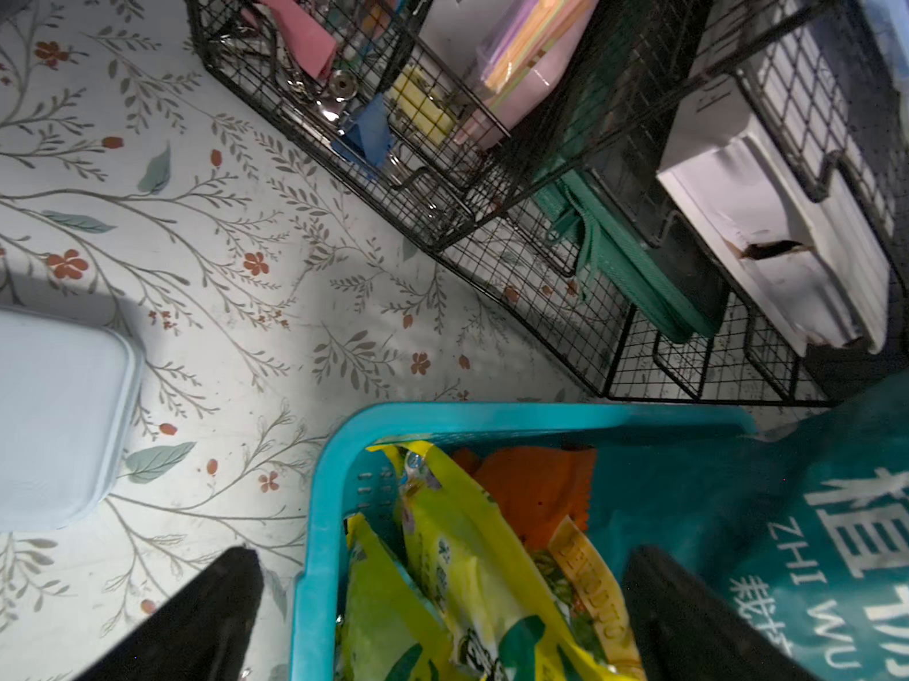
Say which of the small yellow-and-green fertilizer bag at 470,565 and the teal basket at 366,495 is closer to the gripper's fingertips.

the small yellow-and-green fertilizer bag

